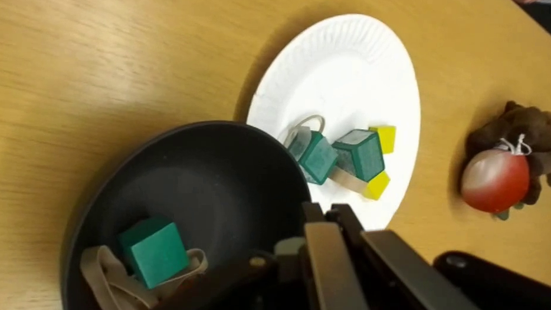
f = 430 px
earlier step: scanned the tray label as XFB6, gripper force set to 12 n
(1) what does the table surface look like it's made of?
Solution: it looks like light brown wood or a wood-look laminate.
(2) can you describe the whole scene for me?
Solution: a black bowl and a white plate sit on a light brown table, with green blocks and stretchy-looking bands in both, and some yellow blocks on the plate too. off to the right there's a shiny red and white rounded object with a white string, next to something brown and fuzzy. part of a dark gripper shows at the bottom.
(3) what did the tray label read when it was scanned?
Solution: it read XFB6
(4) How long would a straight line from pixel (305,65) to the bowl @ (224,193) be, in centimeters? A rough figure will do. Reply in plain English.
Solution: The distance is about 12 cm.
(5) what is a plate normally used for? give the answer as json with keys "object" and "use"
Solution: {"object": "plate", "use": "serving or holding food"}
(6) Does the blue-green block @ (160,255) lie beyond 60 cm of the camera?
Solution: no
(7) How far away does pixel (296,171) sit from the point where this was shot, in centimeters? A rough figure will do. Reply in plain English.
Solution: 29 cm or so.
(8) How far off is the bowl @ (224,193) from whoever took this picture, in centimeters? A rough figure will do. Reply in plain English.
Solution: The camera is 32 cm from the bowl @ (224,193).
